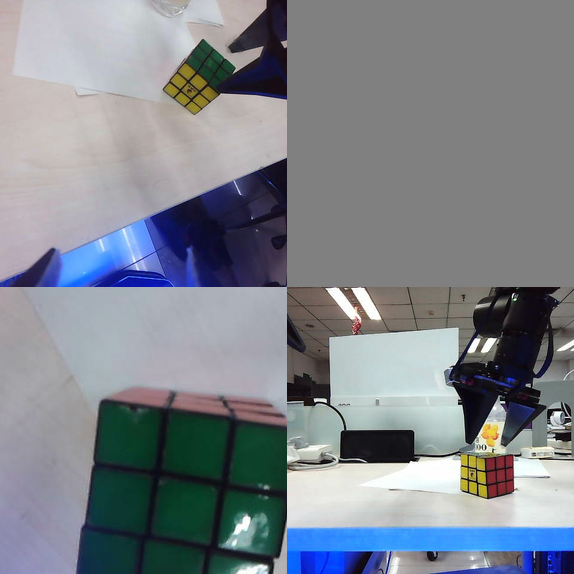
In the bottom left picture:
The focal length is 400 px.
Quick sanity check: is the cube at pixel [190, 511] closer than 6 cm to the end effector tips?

yes

